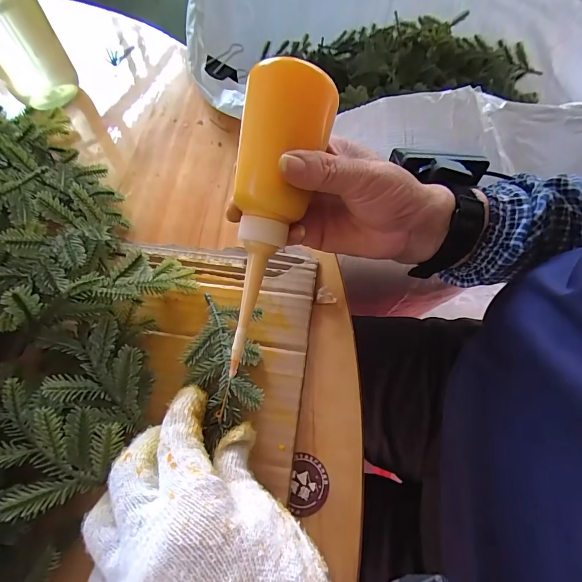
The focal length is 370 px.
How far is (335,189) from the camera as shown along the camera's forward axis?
21.5 centimetres

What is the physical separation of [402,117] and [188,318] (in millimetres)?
235

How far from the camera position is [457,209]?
252 millimetres

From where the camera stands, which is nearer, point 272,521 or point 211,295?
point 272,521

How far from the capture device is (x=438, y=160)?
275 millimetres

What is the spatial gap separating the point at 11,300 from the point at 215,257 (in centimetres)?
14.1

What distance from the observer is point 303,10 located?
25.32 inches

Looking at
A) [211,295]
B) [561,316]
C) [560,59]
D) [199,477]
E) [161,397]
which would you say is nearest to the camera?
[199,477]

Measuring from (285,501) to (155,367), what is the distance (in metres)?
0.118

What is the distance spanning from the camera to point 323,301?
283 millimetres

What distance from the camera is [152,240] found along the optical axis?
12.39 inches

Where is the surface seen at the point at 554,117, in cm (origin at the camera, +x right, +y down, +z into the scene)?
(26.3, -17.2, 36.8)

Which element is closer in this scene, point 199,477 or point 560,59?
point 199,477

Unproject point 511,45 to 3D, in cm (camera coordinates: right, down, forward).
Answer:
(33.5, -37.4, 56.2)

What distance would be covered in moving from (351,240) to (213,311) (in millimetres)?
111

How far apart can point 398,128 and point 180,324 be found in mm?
235

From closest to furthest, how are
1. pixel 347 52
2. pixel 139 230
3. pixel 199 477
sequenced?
pixel 199 477 < pixel 139 230 < pixel 347 52

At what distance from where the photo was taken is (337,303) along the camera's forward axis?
283 mm

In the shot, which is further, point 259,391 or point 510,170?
point 510,170

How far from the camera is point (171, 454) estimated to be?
18.0cm

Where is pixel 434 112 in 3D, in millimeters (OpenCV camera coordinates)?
(119, -148, 306)

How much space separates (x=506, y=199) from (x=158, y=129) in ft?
1.096

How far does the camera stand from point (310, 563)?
16.2 cm
